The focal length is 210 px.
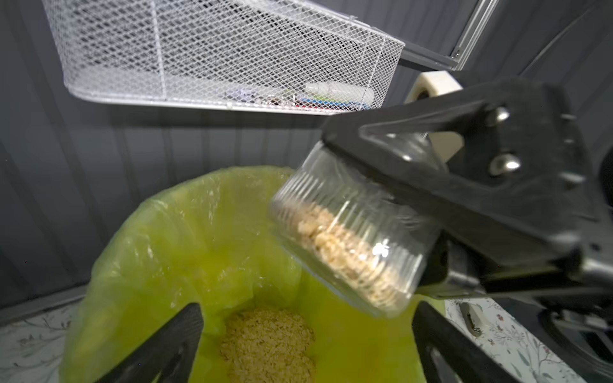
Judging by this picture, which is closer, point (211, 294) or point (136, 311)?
point (136, 311)

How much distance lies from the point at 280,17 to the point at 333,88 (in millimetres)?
119

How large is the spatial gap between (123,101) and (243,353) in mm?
306

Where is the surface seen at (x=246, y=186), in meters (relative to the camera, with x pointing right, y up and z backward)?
(-0.076, 0.005, -0.274)

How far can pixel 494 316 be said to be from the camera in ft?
1.775

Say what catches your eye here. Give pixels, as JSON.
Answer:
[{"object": "open jar", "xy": [352, 238]}]

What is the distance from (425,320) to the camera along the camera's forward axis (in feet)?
0.277

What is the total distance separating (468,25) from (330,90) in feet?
1.615

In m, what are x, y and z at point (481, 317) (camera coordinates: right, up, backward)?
(0.425, -0.286, -0.520)

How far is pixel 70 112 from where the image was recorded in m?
0.266

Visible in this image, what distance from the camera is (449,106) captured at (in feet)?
0.259

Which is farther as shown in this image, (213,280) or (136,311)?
(213,280)

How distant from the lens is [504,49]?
526 mm

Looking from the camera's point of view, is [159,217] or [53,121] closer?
[159,217]

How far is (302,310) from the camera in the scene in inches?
13.38

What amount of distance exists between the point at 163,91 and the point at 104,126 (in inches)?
6.79

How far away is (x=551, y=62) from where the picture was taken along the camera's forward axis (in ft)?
1.540

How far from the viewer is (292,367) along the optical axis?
289 mm
